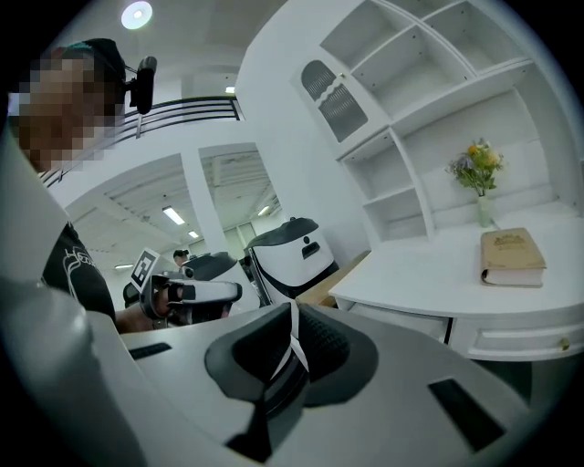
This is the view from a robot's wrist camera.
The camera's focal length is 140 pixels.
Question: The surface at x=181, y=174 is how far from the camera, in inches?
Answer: It's 73.3 inches away.

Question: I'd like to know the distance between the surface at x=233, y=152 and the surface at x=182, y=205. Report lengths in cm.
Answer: Looks like 209.8 centimeters.

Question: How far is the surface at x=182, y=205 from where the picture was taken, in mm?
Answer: 2758 millimeters from the camera.

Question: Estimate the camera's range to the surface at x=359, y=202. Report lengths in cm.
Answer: Estimated at 65.4 centimeters.

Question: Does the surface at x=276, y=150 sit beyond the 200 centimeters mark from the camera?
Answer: no

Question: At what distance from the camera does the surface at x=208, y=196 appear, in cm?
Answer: 136.8 centimeters, roughly.

